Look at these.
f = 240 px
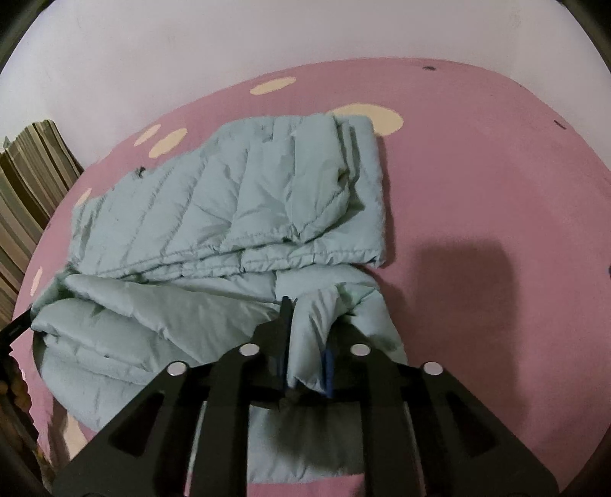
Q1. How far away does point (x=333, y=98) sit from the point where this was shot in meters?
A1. 0.335 meters

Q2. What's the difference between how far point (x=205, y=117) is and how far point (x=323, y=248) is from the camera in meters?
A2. 0.282 meters

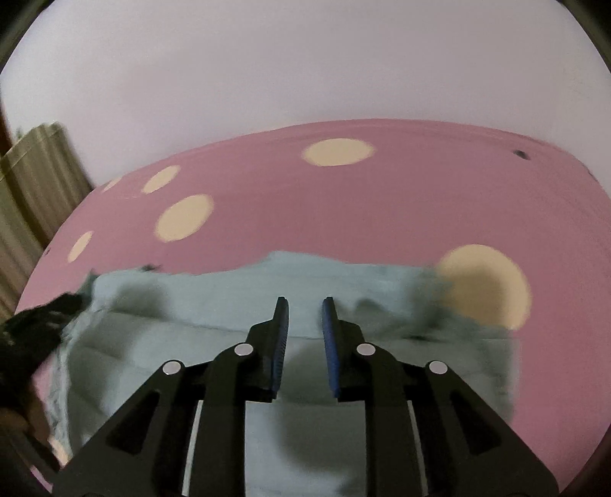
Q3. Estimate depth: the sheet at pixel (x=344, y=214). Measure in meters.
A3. 0.258 meters

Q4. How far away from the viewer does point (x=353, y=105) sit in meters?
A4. 0.442 meters

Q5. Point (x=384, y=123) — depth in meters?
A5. 0.417 meters

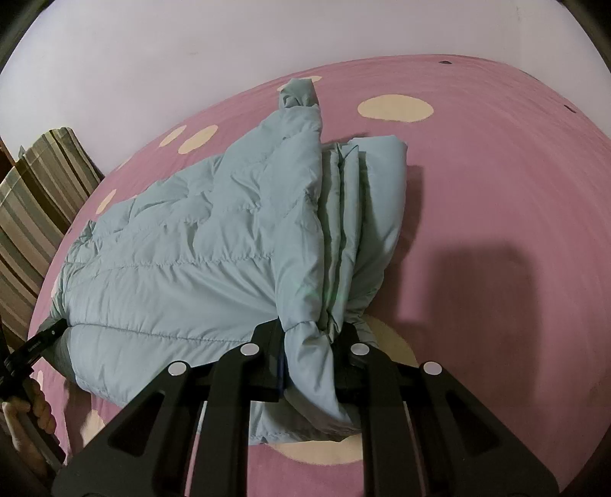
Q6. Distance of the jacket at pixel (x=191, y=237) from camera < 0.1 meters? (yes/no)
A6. no

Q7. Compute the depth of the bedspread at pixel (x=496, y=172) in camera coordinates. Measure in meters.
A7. 0.168 meters

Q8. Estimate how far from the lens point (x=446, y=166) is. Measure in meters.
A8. 0.188 meters

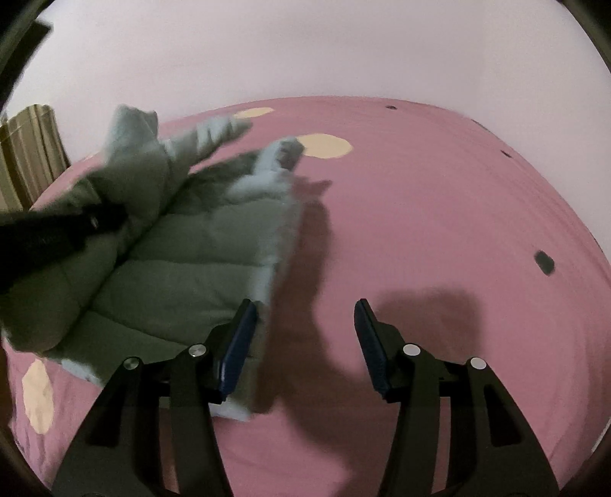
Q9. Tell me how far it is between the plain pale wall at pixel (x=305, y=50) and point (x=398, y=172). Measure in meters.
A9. 0.587 meters

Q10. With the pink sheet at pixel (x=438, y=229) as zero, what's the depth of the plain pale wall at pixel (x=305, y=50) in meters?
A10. 0.306 meters

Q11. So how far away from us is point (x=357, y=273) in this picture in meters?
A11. 0.209 meters

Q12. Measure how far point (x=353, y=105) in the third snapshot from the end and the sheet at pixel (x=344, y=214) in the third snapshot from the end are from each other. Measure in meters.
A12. 0.341 meters

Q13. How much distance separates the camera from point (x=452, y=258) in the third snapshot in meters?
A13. 0.139 meters

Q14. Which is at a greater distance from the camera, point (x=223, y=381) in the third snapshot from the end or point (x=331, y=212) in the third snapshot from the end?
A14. point (x=331, y=212) in the third snapshot from the end

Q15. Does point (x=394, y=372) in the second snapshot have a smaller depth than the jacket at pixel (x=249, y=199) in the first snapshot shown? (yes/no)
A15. yes

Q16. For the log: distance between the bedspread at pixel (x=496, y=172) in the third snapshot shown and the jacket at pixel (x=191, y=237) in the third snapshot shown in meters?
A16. 0.286 meters

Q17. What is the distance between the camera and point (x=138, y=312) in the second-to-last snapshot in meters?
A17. 0.154 meters

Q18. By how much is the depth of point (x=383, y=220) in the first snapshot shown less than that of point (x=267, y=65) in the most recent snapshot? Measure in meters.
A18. 0.430 meters

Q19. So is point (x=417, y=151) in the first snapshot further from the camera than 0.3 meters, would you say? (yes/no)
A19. no

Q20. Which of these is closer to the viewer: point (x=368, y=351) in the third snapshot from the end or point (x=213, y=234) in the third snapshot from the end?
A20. point (x=368, y=351) in the third snapshot from the end

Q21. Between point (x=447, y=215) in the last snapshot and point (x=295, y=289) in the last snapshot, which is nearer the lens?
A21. point (x=295, y=289) in the last snapshot

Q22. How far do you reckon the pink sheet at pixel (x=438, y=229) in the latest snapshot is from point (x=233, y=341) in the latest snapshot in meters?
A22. 0.256 meters

